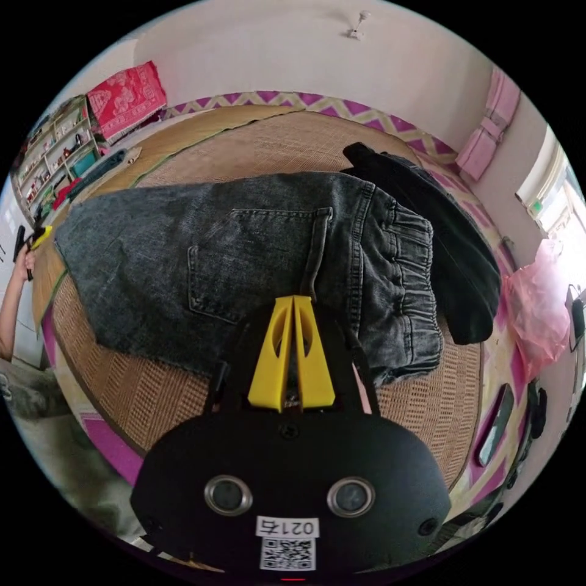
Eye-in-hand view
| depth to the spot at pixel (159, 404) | 7.4 in |
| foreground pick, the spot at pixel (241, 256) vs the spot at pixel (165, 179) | the spot at pixel (241, 256) |
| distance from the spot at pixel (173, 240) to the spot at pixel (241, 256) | 5.6 in |
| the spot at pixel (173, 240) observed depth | 9.7 in |
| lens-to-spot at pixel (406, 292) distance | 8.7 in |
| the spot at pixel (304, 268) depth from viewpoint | 9.1 in |
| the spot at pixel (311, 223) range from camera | 9.4 in |
